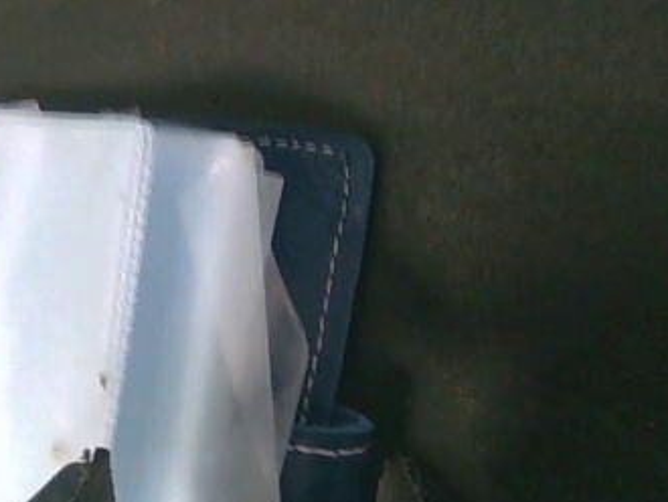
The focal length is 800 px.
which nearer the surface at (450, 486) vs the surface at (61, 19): The surface at (450, 486).
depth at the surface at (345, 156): 11.9 centimeters.
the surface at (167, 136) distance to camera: 10.7 centimeters.
